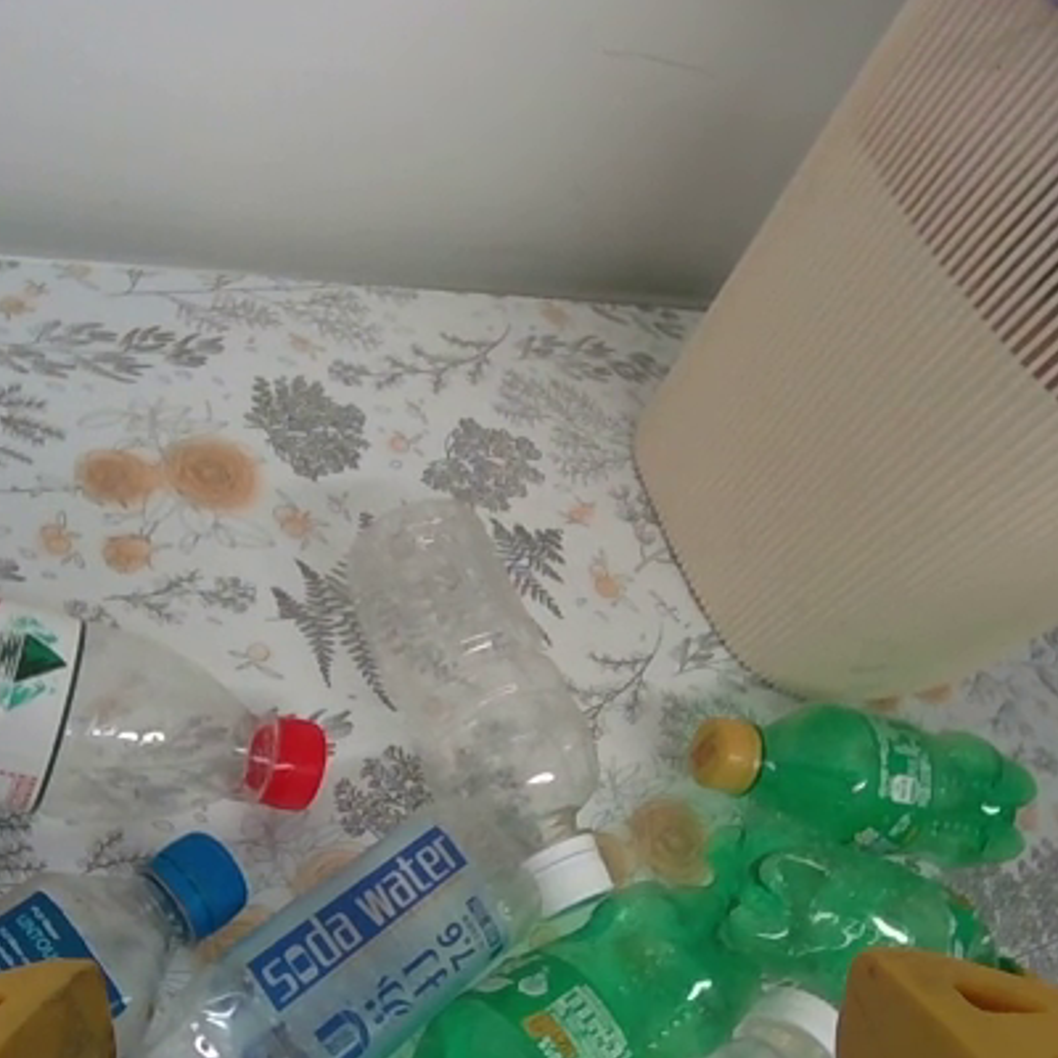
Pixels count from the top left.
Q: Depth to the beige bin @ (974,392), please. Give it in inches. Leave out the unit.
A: 14.7
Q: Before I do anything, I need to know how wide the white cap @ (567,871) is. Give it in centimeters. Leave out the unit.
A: 2.5
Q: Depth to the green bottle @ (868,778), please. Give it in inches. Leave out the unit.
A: 16.8
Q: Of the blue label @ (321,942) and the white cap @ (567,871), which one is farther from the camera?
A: white cap
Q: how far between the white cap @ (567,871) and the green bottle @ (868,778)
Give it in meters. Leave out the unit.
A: 0.148
